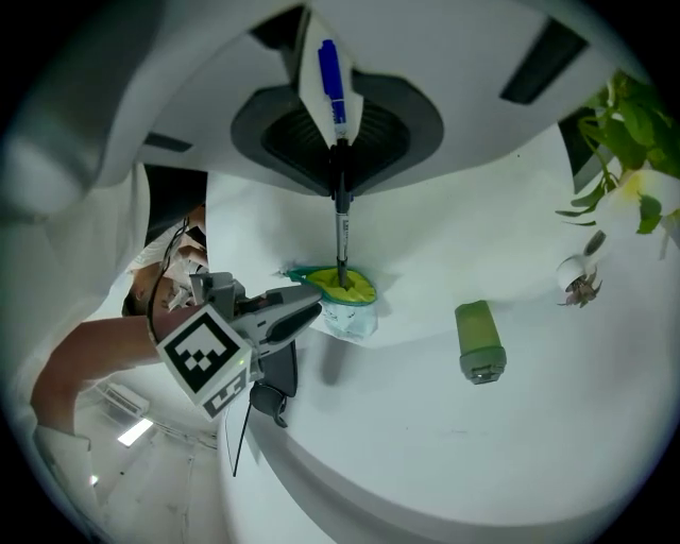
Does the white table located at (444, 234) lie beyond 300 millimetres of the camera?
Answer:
no
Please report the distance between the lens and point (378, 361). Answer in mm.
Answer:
636 millimetres
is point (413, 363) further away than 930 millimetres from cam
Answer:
no
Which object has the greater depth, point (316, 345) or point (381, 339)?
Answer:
point (316, 345)
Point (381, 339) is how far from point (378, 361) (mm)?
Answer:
217 millimetres
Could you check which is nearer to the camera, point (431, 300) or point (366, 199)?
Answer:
point (366, 199)
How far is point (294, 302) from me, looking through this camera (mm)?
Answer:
184 millimetres
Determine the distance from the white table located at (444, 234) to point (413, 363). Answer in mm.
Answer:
516 millimetres
